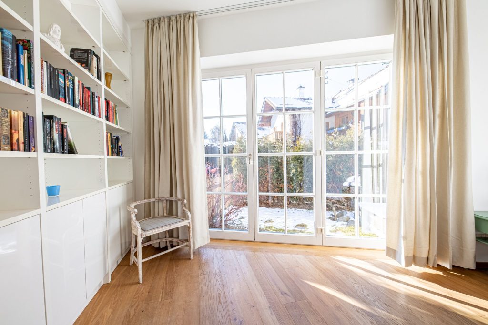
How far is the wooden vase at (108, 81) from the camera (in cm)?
191.1
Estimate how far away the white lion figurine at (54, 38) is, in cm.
131.8
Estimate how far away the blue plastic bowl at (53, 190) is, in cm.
129.8
